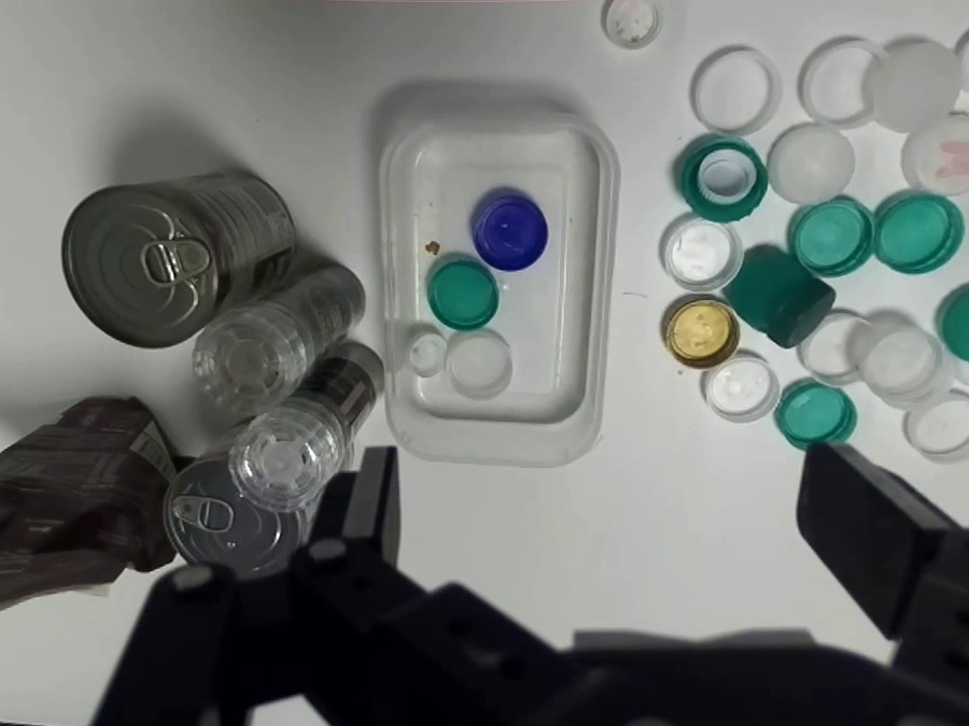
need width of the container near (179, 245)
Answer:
The real-world width of the container near (179, 245) is close to 7.0 cm.
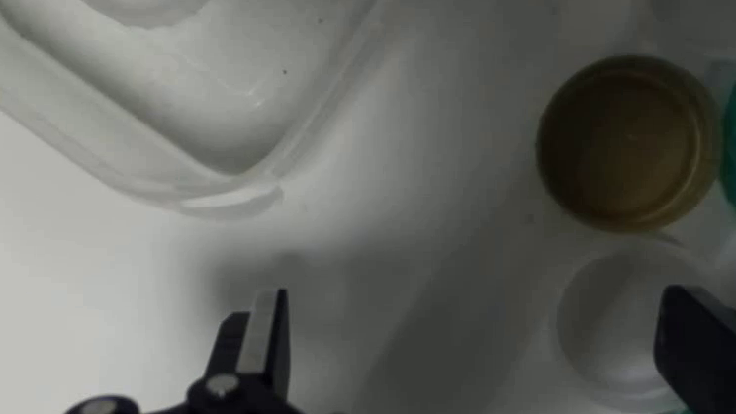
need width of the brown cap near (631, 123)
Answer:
The real-world width of the brown cap near (631, 123) is close to 4.0 cm.
